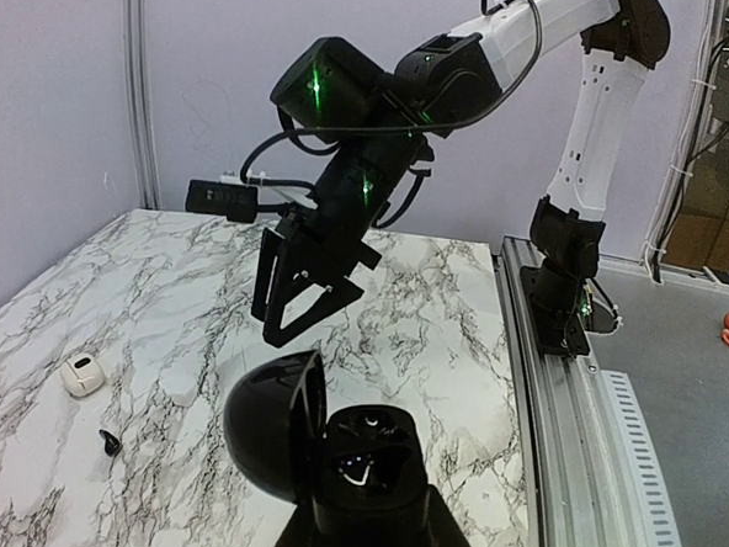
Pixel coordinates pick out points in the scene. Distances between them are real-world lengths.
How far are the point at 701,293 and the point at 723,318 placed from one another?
7.4 cm

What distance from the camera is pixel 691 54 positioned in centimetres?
47.3

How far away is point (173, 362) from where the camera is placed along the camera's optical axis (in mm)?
406

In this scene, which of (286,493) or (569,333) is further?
(569,333)

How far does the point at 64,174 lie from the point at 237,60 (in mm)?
362

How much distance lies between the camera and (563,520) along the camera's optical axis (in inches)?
10.60

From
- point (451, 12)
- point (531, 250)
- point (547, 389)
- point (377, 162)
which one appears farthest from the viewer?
point (531, 250)

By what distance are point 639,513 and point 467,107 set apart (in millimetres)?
373

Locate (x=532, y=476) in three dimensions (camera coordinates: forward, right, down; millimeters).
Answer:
(309, 145, 174)

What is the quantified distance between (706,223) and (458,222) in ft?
7.913

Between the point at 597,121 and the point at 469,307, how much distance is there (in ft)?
0.911

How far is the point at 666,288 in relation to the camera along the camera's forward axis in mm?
600

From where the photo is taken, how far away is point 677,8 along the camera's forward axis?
443 millimetres

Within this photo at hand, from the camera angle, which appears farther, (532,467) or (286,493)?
(532,467)

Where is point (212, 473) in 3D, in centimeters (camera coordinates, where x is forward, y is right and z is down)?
(29.8, -12.5, 16.3)

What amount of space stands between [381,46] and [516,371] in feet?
1.720

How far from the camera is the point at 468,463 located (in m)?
0.319

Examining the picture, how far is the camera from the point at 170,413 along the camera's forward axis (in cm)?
34.8

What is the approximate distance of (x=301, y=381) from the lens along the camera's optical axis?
0.079 metres

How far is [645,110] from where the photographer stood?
54.7cm

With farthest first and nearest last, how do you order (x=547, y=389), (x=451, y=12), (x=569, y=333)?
(x=451, y=12)
(x=569, y=333)
(x=547, y=389)

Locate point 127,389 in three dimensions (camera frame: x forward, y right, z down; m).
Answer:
(0.365, -0.241, 0.116)

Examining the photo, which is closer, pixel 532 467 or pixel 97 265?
pixel 532 467
